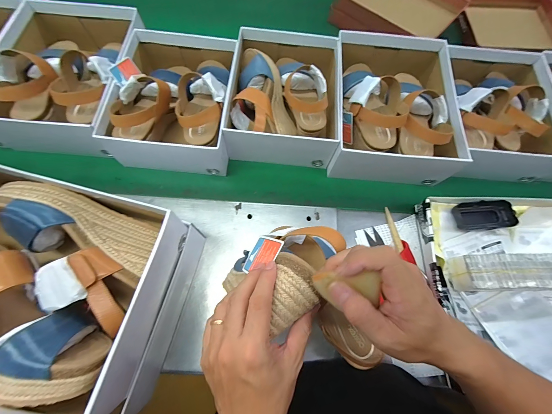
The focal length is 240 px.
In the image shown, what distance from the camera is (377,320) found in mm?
186

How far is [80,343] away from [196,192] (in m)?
0.29

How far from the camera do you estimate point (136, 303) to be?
0.809 feet

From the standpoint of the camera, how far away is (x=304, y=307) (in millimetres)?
224

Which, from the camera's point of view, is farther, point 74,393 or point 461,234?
point 461,234

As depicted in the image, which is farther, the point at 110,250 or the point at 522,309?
the point at 522,309

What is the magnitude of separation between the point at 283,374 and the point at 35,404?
22.8cm

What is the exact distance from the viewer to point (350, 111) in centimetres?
49.2

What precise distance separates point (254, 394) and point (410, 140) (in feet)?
1.58

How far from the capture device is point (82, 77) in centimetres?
54.0

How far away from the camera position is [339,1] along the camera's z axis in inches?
25.08

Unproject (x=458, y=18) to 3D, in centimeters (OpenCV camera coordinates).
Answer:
(50.8, -52.3, 67.8)

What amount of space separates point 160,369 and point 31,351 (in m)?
0.20

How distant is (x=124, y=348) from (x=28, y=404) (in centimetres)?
8.6

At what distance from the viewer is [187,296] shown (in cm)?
42.4

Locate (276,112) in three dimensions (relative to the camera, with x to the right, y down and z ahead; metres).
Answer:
(0.002, -0.197, 0.511)

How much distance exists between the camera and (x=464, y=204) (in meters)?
0.45

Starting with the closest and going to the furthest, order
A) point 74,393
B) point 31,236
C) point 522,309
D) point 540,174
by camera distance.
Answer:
point 74,393 < point 31,236 < point 522,309 < point 540,174

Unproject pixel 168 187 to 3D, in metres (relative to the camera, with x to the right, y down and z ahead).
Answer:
(-0.219, -0.040, 0.497)

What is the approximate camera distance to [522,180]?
518 millimetres

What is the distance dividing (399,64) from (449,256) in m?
0.44

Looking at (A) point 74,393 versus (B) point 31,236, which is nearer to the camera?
(A) point 74,393

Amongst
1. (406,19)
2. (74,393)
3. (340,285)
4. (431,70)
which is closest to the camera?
(340,285)
